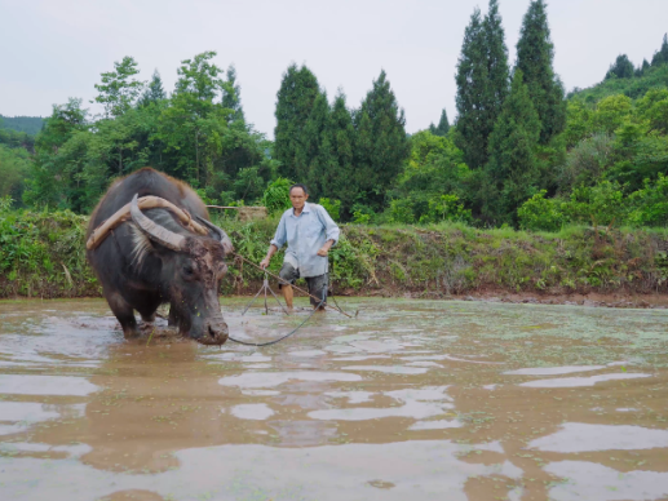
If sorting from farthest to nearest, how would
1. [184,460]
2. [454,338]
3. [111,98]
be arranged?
[111,98] > [454,338] > [184,460]

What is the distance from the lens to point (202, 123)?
105 feet

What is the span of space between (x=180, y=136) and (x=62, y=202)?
868 centimetres

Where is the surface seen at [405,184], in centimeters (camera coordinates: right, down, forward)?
(310, -292, 2486)

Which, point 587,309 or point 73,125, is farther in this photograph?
point 73,125

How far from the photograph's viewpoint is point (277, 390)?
3.18 m

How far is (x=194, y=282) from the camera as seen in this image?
4403mm

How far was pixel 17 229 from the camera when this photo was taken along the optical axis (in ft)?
30.5

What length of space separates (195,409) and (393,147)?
1008 inches

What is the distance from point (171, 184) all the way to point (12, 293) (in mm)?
4880

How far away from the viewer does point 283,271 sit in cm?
745

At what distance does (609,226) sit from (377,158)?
16.7 meters

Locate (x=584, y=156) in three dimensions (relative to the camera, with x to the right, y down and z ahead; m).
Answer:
(8.93, -3.34, 20.48)

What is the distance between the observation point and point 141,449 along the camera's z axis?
222 centimetres

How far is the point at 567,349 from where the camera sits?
4.55 metres

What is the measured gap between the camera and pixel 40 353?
4.20 meters

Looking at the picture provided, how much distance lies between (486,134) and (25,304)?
21.2 m

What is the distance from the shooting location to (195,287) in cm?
440

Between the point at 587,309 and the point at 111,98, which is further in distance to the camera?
the point at 111,98

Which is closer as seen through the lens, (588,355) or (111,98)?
(588,355)

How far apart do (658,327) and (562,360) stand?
271 cm

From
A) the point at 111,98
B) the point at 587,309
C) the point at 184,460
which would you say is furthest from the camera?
the point at 111,98

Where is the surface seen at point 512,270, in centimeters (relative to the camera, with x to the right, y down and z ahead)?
(351, 39, 1126)
